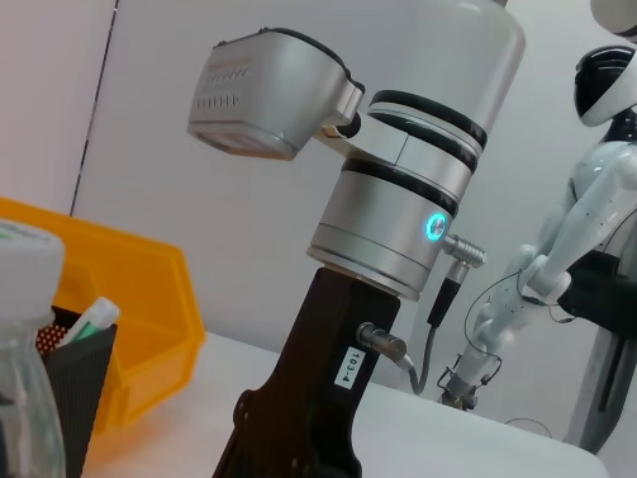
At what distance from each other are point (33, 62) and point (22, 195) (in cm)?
13.5

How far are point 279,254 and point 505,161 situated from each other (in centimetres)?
186.9

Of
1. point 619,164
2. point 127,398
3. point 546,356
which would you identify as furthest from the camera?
point 546,356

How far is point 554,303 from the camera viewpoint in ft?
6.585

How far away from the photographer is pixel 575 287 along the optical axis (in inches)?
81.39

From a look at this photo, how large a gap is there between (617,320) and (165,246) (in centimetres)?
172.4

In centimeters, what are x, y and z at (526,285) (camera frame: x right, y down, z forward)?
(53.1, 12.0, 197.6)

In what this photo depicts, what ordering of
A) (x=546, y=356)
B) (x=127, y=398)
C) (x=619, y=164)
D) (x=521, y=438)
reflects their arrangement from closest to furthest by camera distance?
(x=127, y=398)
(x=521, y=438)
(x=619, y=164)
(x=546, y=356)

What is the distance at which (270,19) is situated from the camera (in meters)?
0.837

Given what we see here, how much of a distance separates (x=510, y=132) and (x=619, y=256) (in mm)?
669

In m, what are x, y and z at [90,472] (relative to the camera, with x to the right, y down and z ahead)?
(-0.132, 0.135, 0.450)

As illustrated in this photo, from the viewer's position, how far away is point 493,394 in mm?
2658

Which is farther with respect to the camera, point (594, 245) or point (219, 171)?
point (594, 245)

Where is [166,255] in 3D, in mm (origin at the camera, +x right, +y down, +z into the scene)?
(-110, 12, 562)

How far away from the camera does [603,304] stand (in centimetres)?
203.8

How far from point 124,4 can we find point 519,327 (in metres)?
1.420

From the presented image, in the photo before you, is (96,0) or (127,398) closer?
(127,398)

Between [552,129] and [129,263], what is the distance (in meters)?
2.206

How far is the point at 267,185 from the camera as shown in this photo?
85.1 centimetres

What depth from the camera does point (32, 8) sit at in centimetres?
71.8

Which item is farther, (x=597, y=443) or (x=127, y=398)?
(x=597, y=443)

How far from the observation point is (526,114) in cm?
255.6

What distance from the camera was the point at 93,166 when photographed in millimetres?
892
